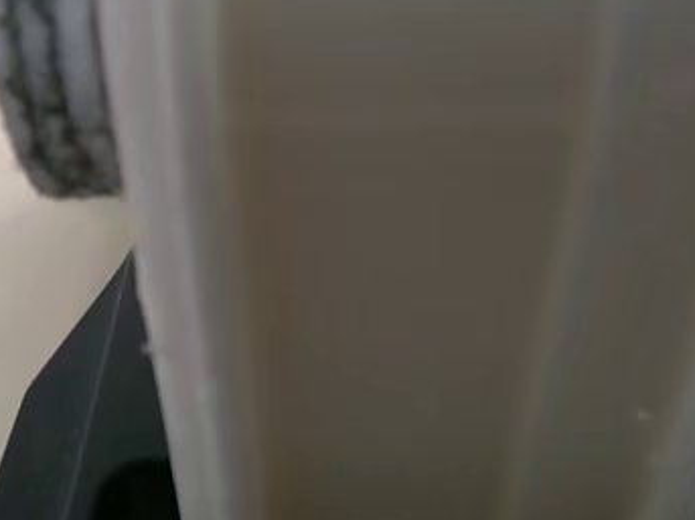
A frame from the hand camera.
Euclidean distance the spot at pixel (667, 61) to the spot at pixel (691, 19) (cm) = 0.3
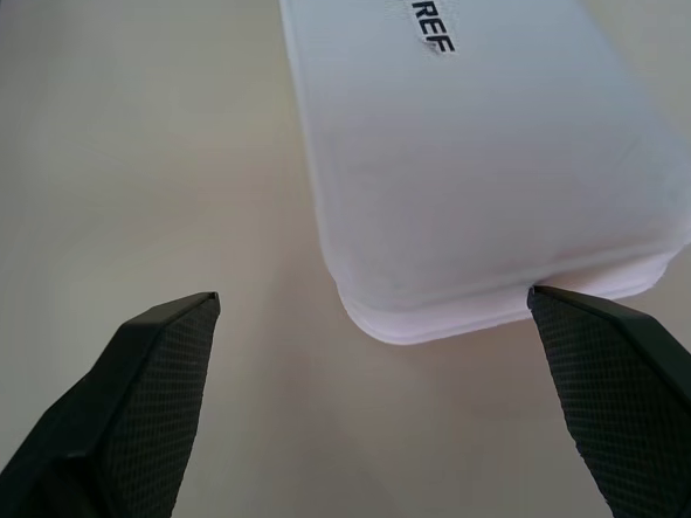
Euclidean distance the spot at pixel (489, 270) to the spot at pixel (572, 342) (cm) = 2.0
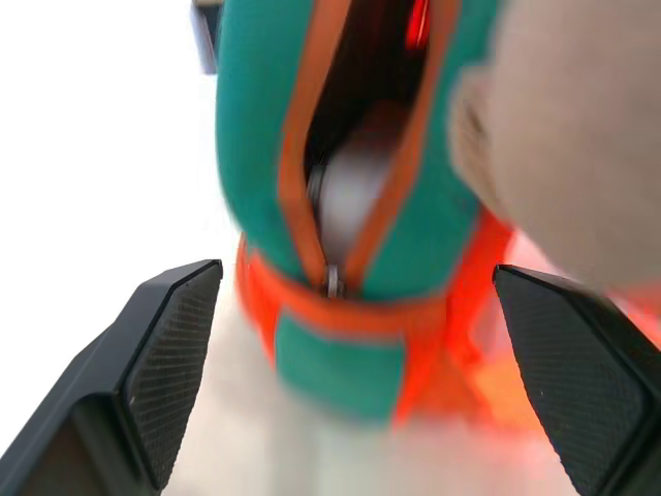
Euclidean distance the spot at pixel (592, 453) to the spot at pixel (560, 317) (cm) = 2.3
